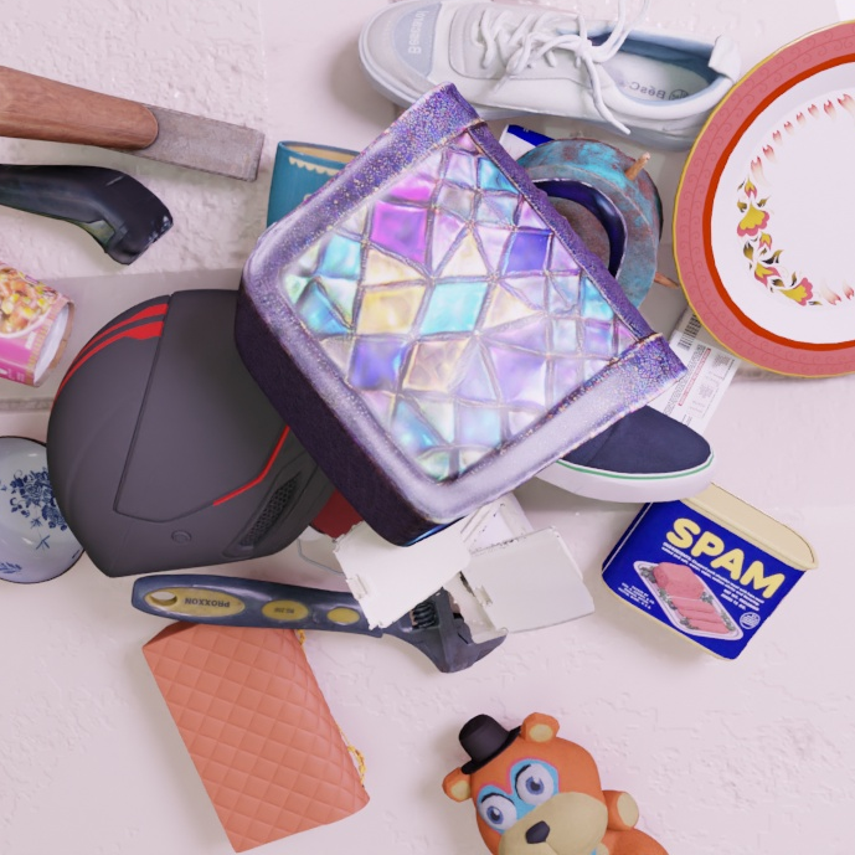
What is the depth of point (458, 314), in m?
0.577
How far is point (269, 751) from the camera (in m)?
0.824
